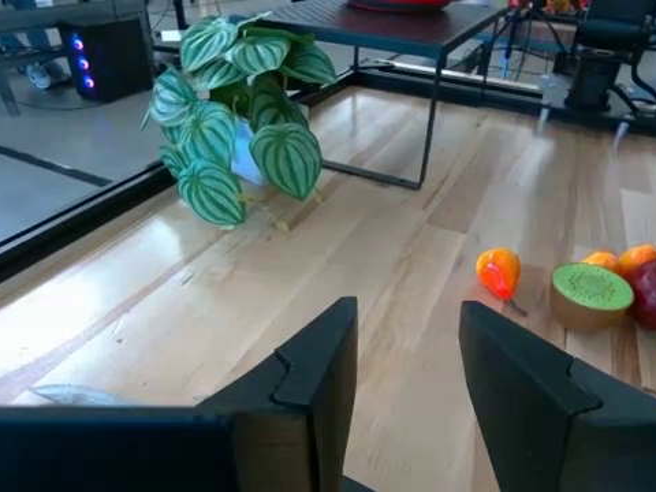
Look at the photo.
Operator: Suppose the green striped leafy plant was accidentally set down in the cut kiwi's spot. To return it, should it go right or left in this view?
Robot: left
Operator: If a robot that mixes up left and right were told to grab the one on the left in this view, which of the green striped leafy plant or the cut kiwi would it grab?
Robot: the cut kiwi
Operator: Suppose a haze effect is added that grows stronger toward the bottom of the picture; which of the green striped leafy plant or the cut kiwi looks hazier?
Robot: the cut kiwi
